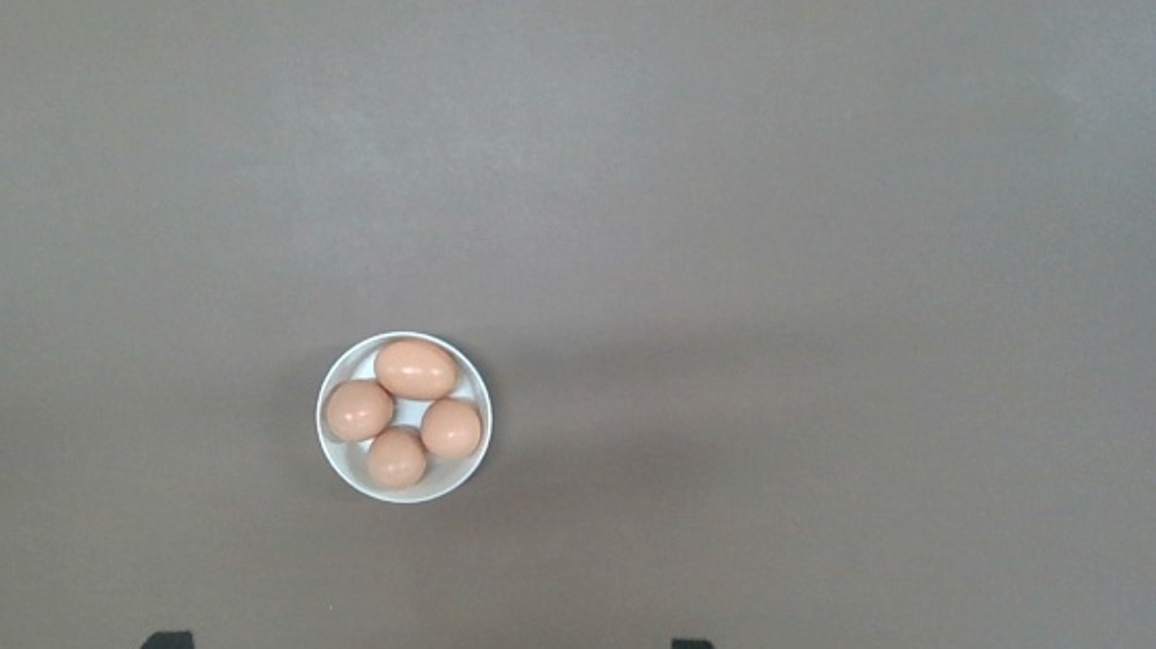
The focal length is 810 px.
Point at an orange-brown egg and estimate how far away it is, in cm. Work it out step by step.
Location: (359, 410)
Edges: (334, 434), (381, 387)
Size in pixels = √((381 - 334)² + (434 - 387)²) = 66 px
Actual size ≈ 4.5 cm
Depth = focal length · actual size / size in pixels = 810 · 4.5 / 66 = 55.2 cm
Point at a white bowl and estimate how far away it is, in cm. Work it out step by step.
Location: (443, 474)
Edges: (316, 417), (491, 417)
Size in pixels = 491 - 316 = 175 px
Actual size ≈ 12.1 cm
Depth = focal length · actual size / size in pixels = 810 · 12.1 / 175 = 56.0 cm
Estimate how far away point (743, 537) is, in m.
0.61
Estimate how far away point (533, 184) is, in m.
0.57
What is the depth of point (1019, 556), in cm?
61.5
